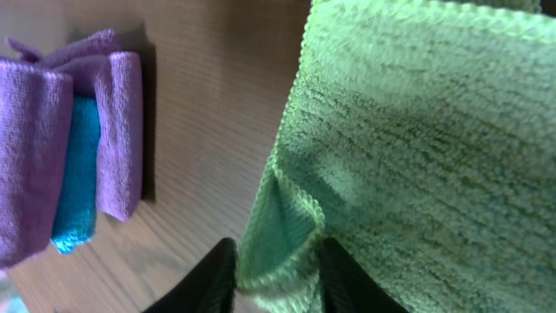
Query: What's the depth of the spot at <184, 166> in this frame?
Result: Roughly 19.5cm from the viewpoint.
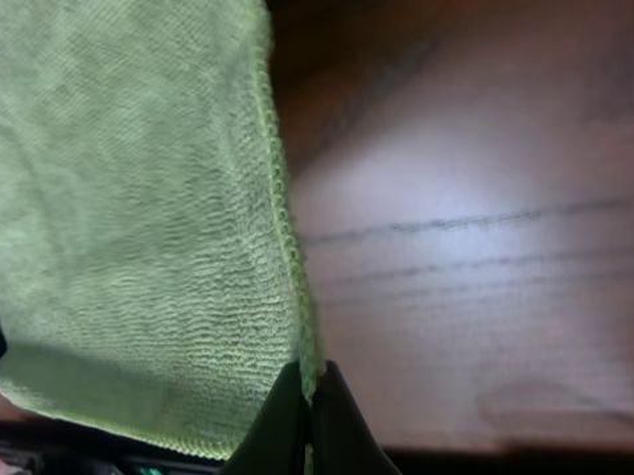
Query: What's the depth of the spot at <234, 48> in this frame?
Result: Roughly 12.3cm from the viewpoint.
